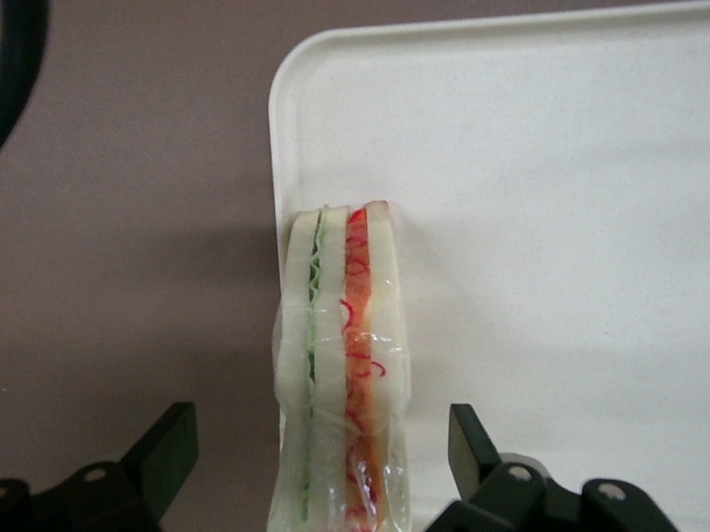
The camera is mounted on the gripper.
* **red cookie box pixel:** No red cookie box in this image.
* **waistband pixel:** No waistband visible.
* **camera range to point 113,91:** 22 cm.
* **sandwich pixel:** 338,354
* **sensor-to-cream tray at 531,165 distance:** 20 cm.
